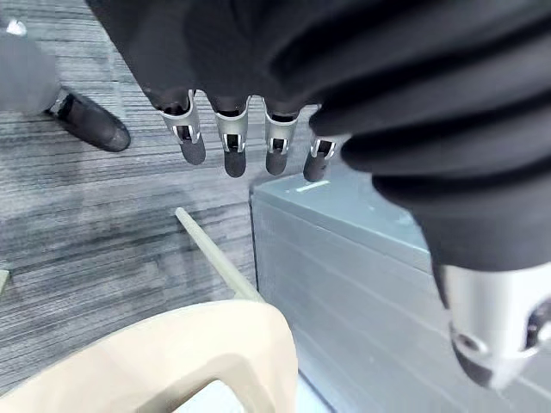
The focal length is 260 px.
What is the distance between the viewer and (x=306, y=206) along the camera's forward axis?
0.577 m

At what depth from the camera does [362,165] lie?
0.071 meters

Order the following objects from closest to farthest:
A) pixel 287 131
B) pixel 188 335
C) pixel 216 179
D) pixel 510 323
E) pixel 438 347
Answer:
1. pixel 510 323
2. pixel 287 131
3. pixel 188 335
4. pixel 438 347
5. pixel 216 179

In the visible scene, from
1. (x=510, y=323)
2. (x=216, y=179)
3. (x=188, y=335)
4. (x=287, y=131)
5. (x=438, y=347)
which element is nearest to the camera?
(x=510, y=323)

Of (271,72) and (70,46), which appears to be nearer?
(271,72)

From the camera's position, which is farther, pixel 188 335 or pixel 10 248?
pixel 10 248

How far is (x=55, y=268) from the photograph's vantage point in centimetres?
54.3

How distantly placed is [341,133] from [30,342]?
0.788 metres

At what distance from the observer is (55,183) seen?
1.677ft

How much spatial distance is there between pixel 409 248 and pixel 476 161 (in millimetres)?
387

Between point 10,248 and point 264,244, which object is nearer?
point 10,248

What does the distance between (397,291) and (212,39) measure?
46.0cm

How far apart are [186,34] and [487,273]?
0.306 feet

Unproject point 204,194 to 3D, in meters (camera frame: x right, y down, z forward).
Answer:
(-0.198, -0.052, 0.657)

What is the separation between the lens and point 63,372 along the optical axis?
196 millimetres

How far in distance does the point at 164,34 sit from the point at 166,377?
0.268 metres

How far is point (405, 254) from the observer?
405 mm

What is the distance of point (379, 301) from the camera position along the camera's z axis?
47.5 centimetres

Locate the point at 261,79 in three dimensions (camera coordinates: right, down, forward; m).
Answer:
(-0.006, -0.039, 0.075)

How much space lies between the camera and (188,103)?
0.389ft

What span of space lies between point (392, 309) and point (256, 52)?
0.484 meters

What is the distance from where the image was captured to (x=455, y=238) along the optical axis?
0.063 metres

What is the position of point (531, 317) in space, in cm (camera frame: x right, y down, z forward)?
(5.9, 2.4, 6.1)
